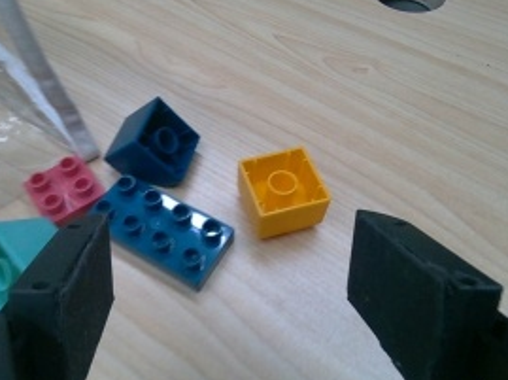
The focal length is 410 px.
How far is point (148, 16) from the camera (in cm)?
29.4
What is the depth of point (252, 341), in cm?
16.6
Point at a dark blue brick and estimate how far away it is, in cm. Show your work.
Position in the image: (153, 148)
Endpoints: (139, 176), (173, 115)
Size in the image = sqrt((173 - 139)^2 + (176 - 115)^2) = 70 px
Actual size: about 3.6 cm
Distance = focal length * actual size / size in the image = 410 * 3.6 / 70 = 21.1 cm
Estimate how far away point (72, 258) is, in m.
0.08
